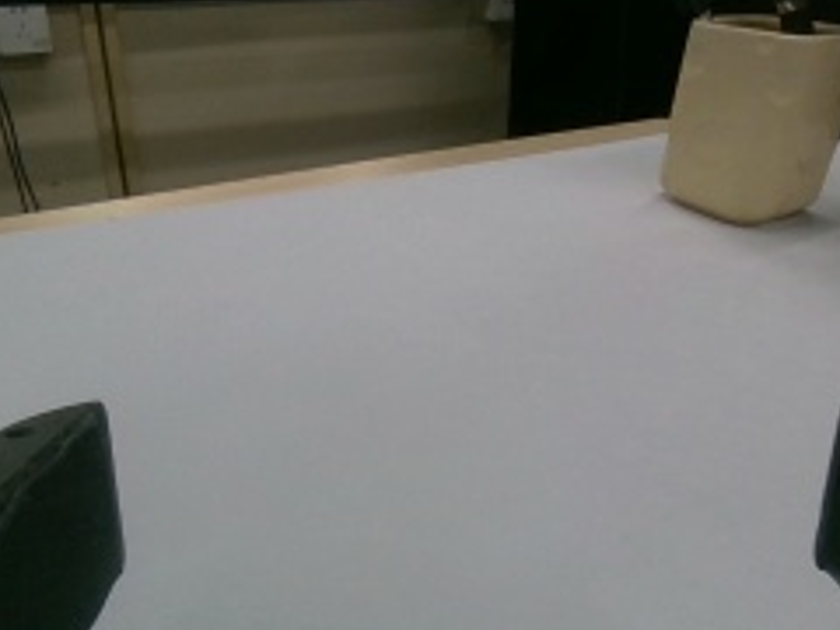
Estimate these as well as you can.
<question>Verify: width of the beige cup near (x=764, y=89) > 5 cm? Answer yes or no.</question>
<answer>Yes</answer>
